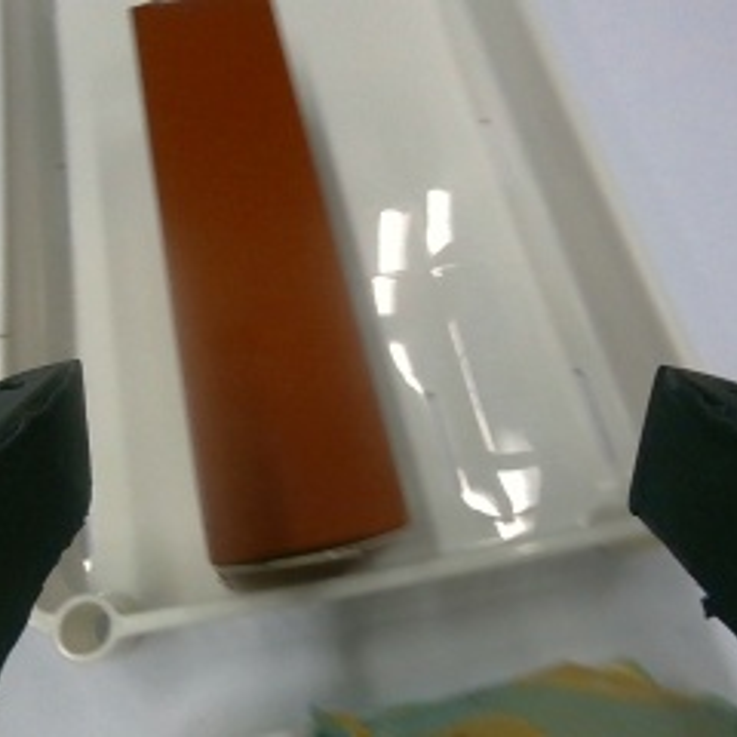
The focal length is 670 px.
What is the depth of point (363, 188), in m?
0.264
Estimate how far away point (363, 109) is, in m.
0.280
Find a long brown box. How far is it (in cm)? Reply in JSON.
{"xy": [302, 495], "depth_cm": 15.9}
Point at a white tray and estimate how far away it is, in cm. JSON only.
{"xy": [517, 336], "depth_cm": 24.2}
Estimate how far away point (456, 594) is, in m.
0.209
